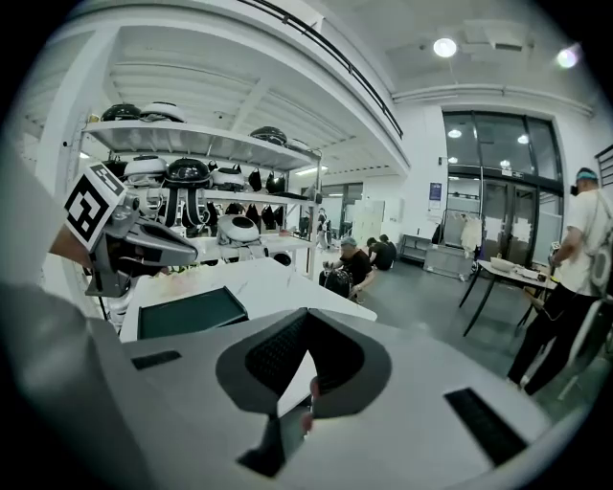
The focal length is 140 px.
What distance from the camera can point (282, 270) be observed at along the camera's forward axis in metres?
0.723

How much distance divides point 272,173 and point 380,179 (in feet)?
11.954

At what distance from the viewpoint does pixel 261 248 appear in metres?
1.140

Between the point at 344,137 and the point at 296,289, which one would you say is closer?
the point at 296,289

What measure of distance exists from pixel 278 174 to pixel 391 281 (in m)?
2.560

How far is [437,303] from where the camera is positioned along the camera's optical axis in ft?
5.326

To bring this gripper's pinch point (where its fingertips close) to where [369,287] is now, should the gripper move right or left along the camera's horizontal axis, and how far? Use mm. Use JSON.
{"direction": "right", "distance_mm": 982}

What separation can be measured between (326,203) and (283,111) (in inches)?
164.95

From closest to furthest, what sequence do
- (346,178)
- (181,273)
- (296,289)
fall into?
(181,273) < (296,289) < (346,178)

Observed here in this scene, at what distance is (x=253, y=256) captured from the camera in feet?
3.477

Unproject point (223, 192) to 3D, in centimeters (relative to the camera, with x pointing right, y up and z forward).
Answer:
(-56.4, 32.1, 85.6)

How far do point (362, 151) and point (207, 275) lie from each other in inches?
152.55

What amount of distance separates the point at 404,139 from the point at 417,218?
2.352 m

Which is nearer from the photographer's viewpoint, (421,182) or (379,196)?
(421,182)

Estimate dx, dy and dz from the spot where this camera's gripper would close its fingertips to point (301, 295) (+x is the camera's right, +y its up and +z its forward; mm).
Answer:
(-22, -150, 418)

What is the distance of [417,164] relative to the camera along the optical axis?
10.233ft

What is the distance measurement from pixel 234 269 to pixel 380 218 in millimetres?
3917

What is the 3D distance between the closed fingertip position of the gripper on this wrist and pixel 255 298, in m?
0.432

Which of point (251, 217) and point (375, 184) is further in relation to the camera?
point (375, 184)

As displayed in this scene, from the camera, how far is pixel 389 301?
1779 millimetres

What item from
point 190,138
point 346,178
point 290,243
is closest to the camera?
point 190,138

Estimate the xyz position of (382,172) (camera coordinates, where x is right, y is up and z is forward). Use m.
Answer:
(2.225, 2.069, 3.878)

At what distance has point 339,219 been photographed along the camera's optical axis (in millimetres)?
5450

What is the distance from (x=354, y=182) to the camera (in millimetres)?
4763

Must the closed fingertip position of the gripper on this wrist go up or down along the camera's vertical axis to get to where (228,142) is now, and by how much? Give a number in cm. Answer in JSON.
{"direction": "up", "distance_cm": 80.5}

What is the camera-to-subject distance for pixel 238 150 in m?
1.085

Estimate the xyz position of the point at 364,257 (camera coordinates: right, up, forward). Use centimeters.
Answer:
(71.4, -21.6, 179.3)
